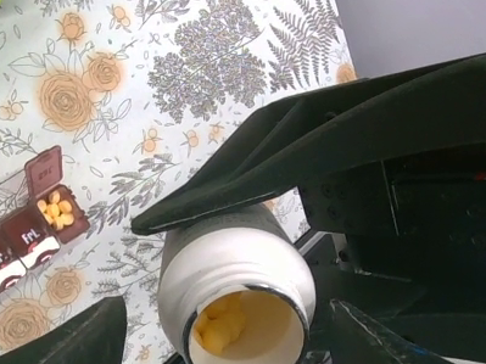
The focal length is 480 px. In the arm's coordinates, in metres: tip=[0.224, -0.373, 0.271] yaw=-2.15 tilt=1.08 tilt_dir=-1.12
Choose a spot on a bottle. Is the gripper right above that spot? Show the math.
Bottle: at (235, 284)
Where the gripper would land: (226, 310)
Gap right in the image ≈ -0.013 m
Gap up in the image ≈ 0.011 m
Image right, in the arm's axes = (cos(yaw), sin(yaw)) = (cos(-2.15), sin(-2.15)) = (-0.547, -0.837)
Image up, in the arm's axes = (-sin(yaw), cos(yaw)) = (0.837, -0.547)
Move = gap right * image right + gap up * image up = -0.013 * (-0.547, -0.837) + 0.011 * (0.837, -0.547) = (0.016, 0.005) m
Goal = tip + move = (0.224, -0.373) + (0.016, 0.005) = (0.240, -0.368) m
Length of the move = sqrt(0.016^2 + 0.005^2) = 0.017 m
Lined up (within 0.02 m)? 0.017 < 0.02, so yes
